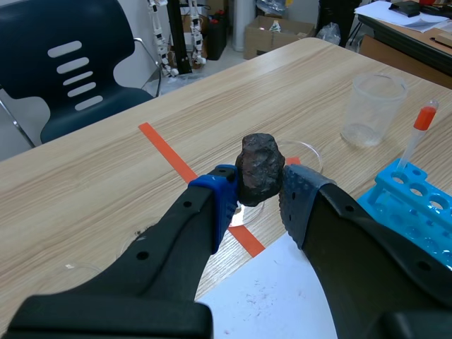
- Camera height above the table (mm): 312
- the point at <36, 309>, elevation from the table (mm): 257
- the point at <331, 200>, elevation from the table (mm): 227
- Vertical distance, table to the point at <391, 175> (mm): 73
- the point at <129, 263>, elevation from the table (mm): 242
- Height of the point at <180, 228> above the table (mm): 235
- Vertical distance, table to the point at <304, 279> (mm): 0
